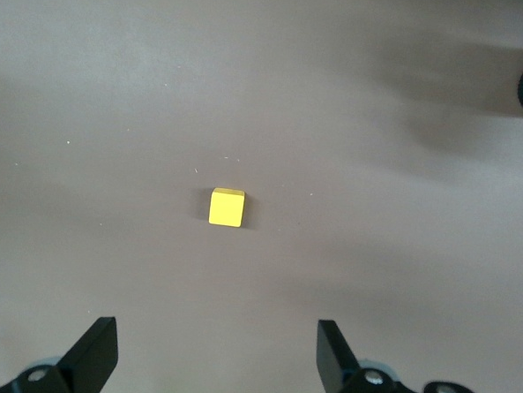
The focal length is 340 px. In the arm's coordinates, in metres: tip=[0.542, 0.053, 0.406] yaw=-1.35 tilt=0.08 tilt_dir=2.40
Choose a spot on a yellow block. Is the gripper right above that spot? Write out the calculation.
Yellow block: pixel (227, 201)
Going straight down, the gripper lands at: (250, 199)
Error right in the picture ≈ -0.033 m
Error up in the picture ≈ 0.004 m
Picture right, in the arm's axes = (cos(yaw), sin(yaw)) = (cos(-1.35), sin(-1.35)) = (0.219, -0.976)
Picture up, in the arm's axes = (-sin(yaw), cos(yaw)) = (0.976, 0.219)
Move = error right * picture right + error up * picture up = -0.033 * (0.219, -0.976) + 0.004 * (0.976, 0.219) = (-0.003, 0.033) m
Goal = tip + move = (0.542, 0.053) + (-0.003, 0.033) = (0.539, 0.086) m
Length of the move = sqrt((-0.003)^2 + 0.033^2) = 0.033 m
Lined up (within 0.02 m)? 0.033 >= 0.02, so no
